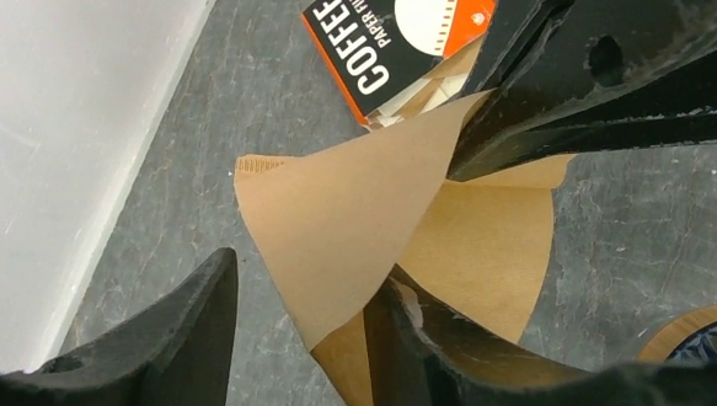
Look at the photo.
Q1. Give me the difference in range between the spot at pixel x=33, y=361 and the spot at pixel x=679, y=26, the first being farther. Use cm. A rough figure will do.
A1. 54 cm.

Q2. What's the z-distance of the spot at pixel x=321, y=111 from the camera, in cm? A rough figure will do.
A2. 52 cm.

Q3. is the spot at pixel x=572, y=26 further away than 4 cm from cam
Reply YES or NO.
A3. YES.

